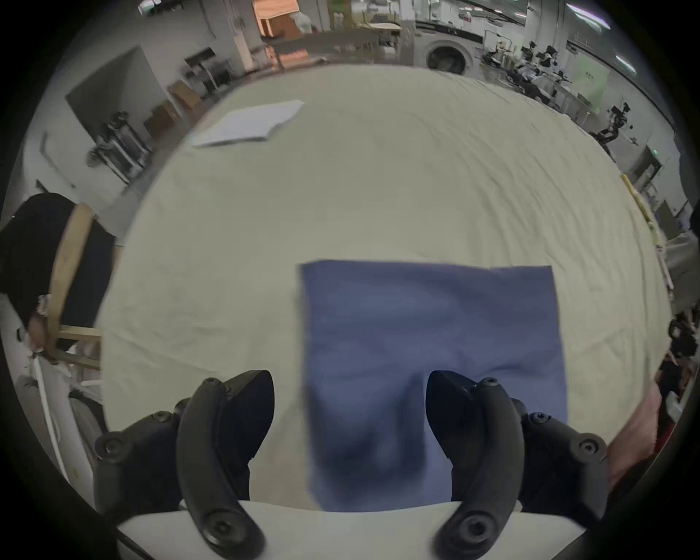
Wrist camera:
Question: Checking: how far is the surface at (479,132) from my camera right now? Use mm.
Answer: About 263 millimeters from the camera.

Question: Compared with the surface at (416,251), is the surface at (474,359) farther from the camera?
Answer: Nope.

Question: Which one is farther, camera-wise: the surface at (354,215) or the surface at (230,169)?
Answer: The farther one is the surface at (230,169).

